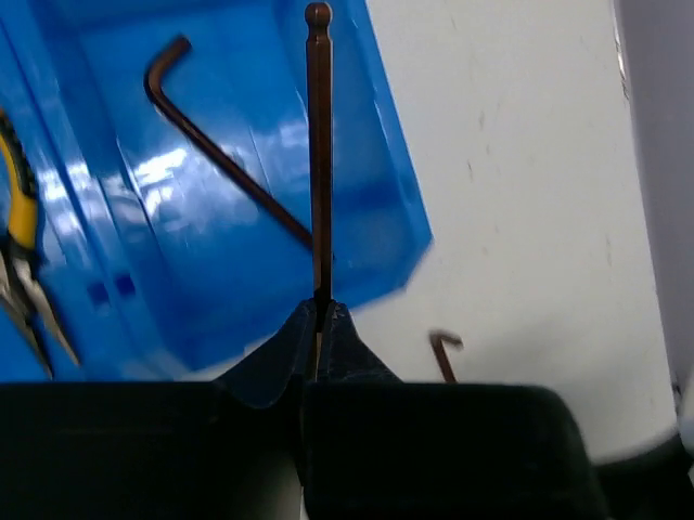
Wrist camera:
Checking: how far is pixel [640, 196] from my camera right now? 0.422 meters
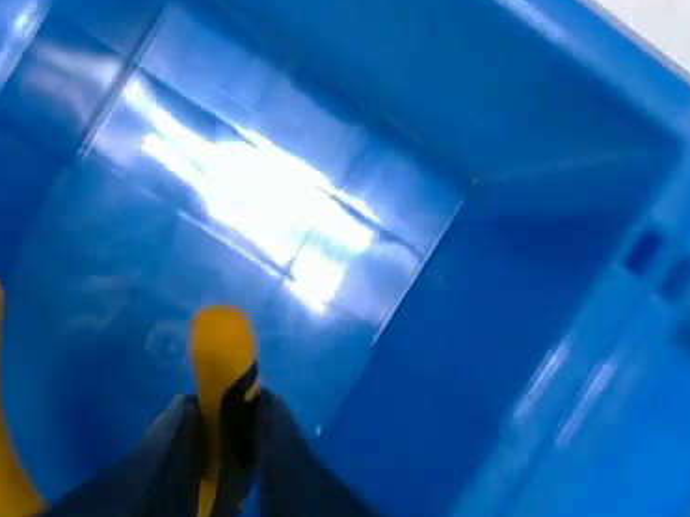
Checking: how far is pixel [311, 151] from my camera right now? 0.261 meters
